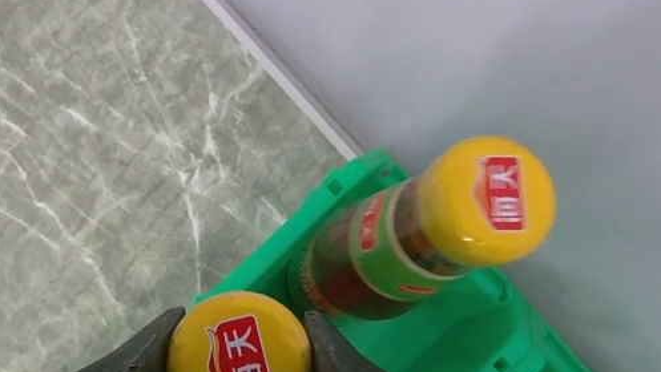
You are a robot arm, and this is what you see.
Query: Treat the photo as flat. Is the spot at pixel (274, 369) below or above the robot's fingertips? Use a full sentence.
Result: In the photo, the spot at pixel (274, 369) is below the robot's fingertips.
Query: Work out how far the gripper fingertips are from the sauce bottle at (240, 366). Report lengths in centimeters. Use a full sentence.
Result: The distance separating the sauce bottle at (240, 366) from the fingertips is 3 centimeters.
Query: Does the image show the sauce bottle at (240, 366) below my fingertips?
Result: Yes.
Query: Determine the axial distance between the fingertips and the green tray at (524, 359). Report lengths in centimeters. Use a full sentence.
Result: The gripper's remaining advance to be level with the green tray at (524, 359) is 4 centimeters.
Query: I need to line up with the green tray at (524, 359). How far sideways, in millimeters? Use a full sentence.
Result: Relative to the jaws, the side-to-side position of the green tray at (524, 359) is 127 millimeters right.
